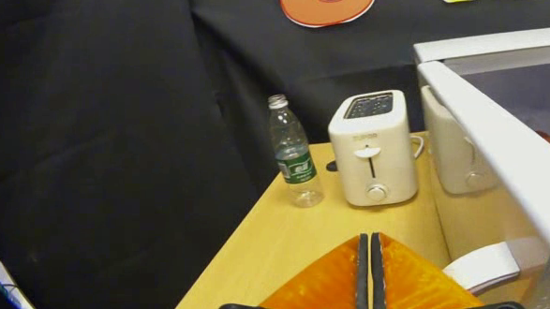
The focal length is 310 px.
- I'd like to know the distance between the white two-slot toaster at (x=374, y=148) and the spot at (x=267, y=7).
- ~56.3 cm
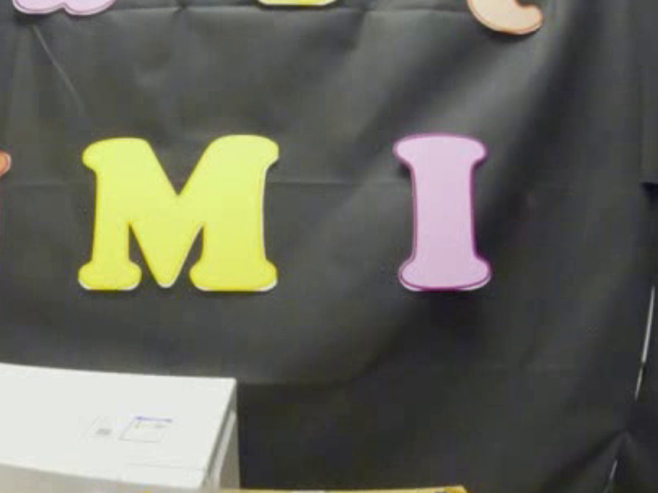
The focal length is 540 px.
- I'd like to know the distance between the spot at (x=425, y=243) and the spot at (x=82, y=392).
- ~62.4 cm
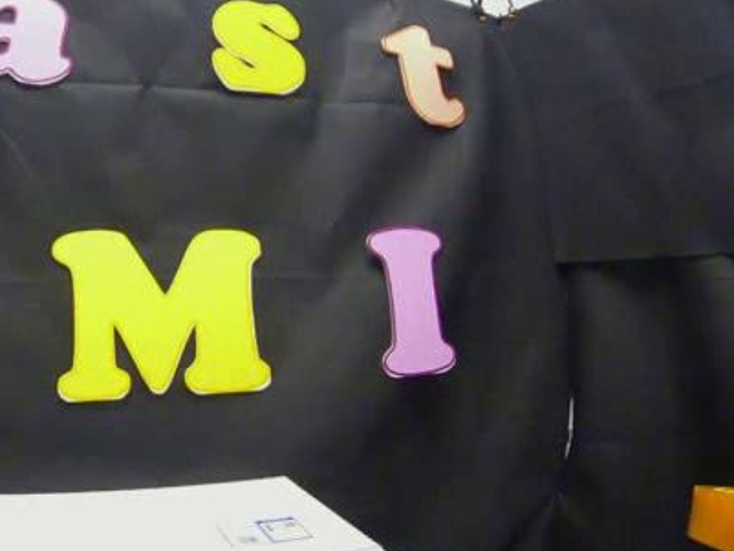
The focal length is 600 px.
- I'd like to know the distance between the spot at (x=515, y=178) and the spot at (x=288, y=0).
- ~60.6 cm
